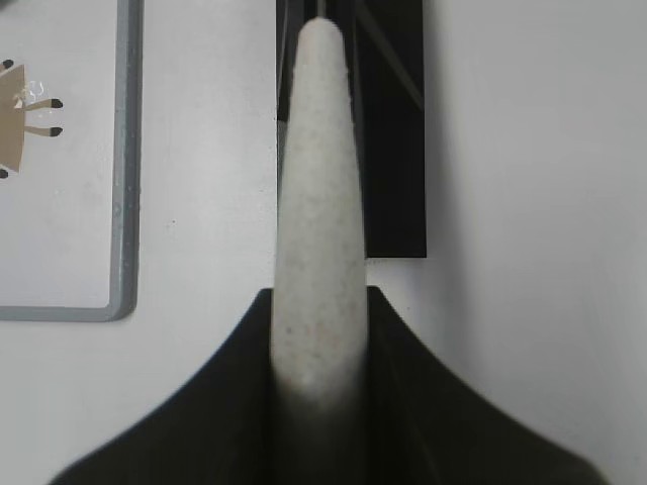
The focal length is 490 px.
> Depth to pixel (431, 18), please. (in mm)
About 267 mm.
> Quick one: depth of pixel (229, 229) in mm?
About 272 mm.
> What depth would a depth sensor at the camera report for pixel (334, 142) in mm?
About 107 mm.
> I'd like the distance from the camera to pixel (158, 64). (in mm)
About 281 mm.
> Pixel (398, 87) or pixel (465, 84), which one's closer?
Pixel (398, 87).
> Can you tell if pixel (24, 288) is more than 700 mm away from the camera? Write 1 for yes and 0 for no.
0
